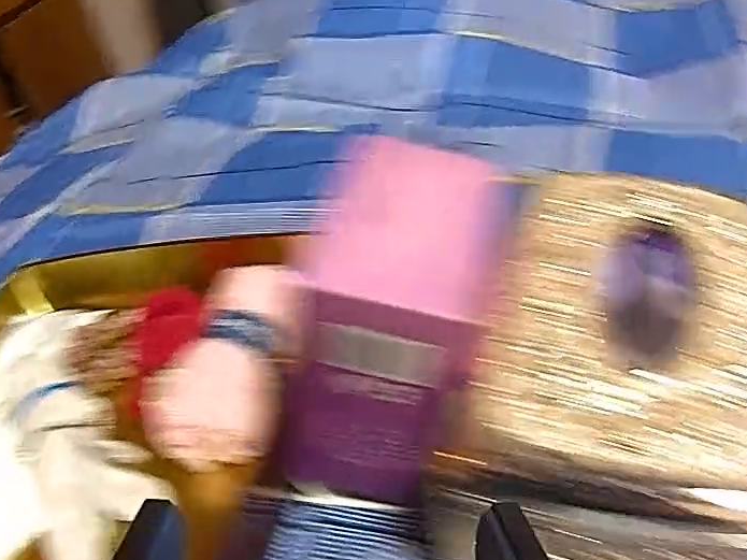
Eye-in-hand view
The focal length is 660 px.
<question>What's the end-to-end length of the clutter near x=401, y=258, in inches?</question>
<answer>It's 6.0 inches long.</answer>
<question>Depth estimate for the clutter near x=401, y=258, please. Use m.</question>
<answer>About 0.219 metres from the camera.</answer>
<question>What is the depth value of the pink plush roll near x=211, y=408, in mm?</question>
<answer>About 315 millimetres.</answer>
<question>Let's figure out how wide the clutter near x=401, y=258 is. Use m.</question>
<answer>Around 0.056 metres, I'd say.</answer>
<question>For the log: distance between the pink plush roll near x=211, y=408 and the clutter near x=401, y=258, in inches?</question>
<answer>About 5.5 inches apart.</answer>
